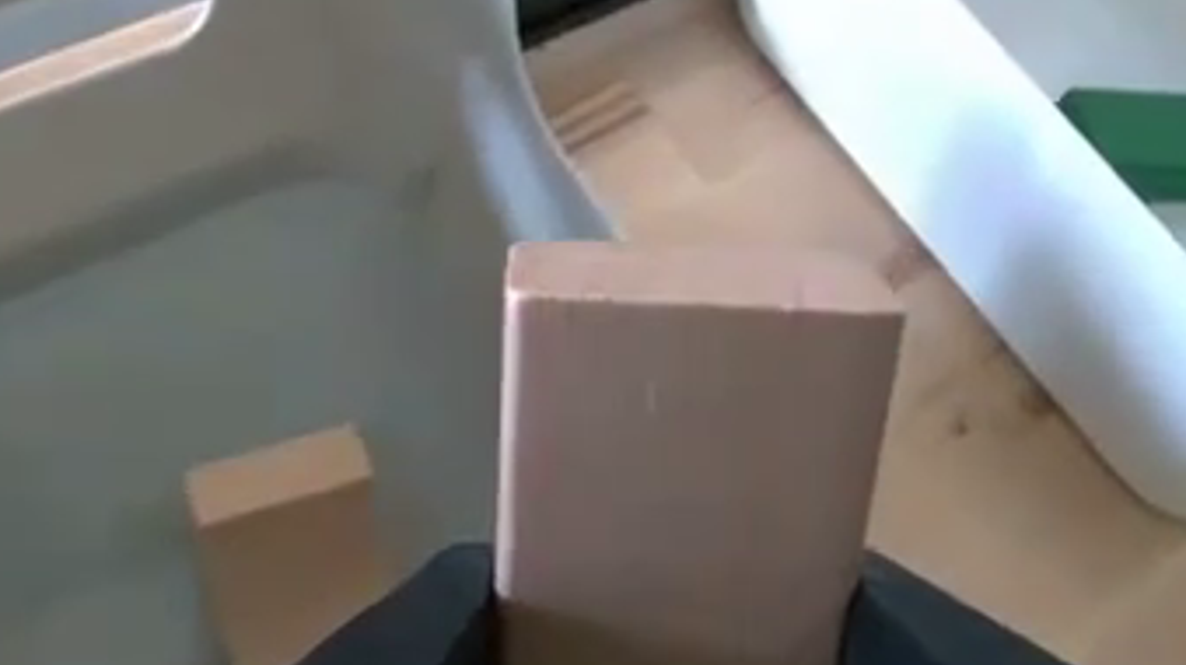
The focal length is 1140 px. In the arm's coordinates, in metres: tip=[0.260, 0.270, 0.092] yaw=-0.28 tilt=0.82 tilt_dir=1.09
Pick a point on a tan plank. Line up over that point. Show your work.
Tan plank: at (683, 554)
Going straight down, the gripper lands at: (668, 604)
Offset right in the image ≈ -0.004 m
Offset up in the image ≈ -0.001 m
Image right, in the arm's axes = (cos(yaw), sin(yaw)) = (cos(-0.28), sin(-0.28)) = (0.961, -0.276)
Image up, in the arm's axes = (-sin(yaw), cos(yaw)) = (0.276, 0.961)
Move = offset right × image right + offset up × image up = -0.004 × (0.961, -0.276) + (-0.001) × (0.276, 0.961) = (-0.004, 0.000) m
Target = tip + move = (0.260, 0.270) + (-0.004, 0.000) = (0.256, 0.270) m
Length of the move = √((-0.004)² + 0.000²) = 0.004 m
Lined up to begin with (within 0.02 m)? 0.004 < 0.02, so yes
